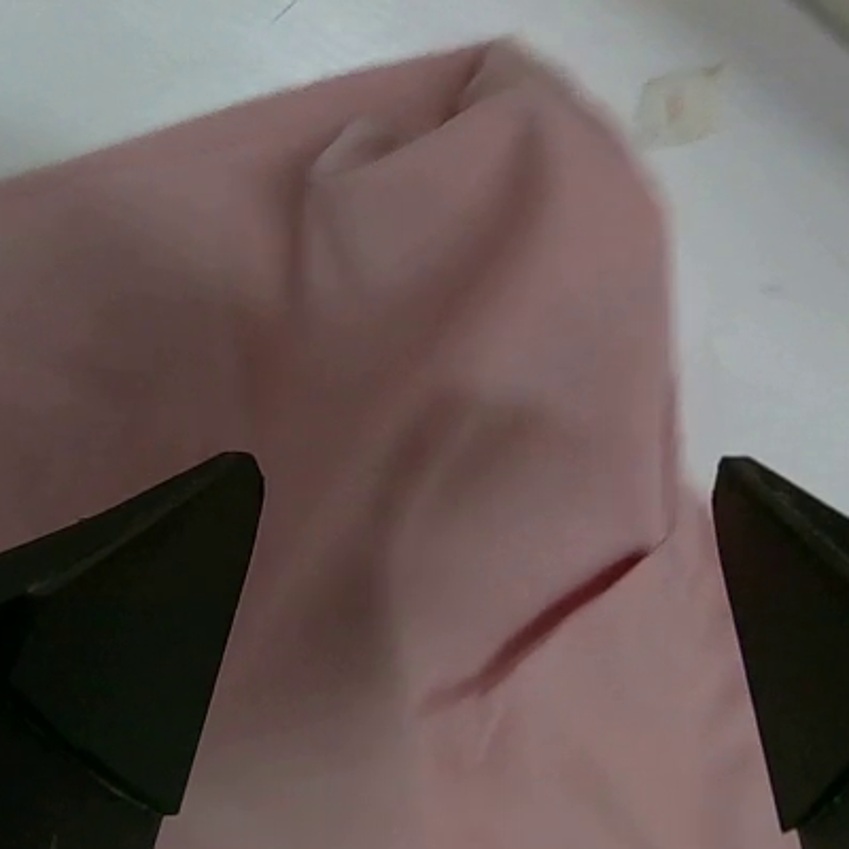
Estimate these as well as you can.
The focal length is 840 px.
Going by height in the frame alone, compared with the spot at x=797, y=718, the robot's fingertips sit higher.
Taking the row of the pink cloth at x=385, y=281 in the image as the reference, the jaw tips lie below it.
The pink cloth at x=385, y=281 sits 10 cm from the gripper's fingertips.
